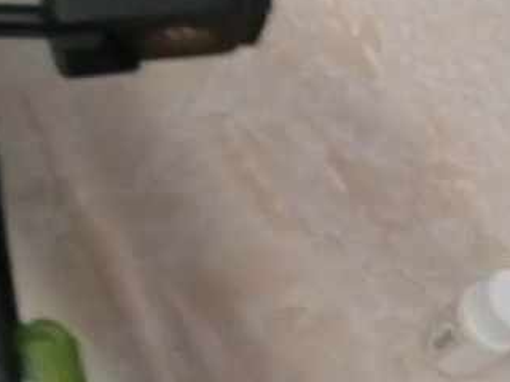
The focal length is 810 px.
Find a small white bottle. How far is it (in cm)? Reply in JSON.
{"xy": [486, 325], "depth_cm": 34.5}
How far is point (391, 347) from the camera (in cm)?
37.8
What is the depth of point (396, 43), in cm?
49.0
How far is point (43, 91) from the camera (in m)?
0.38
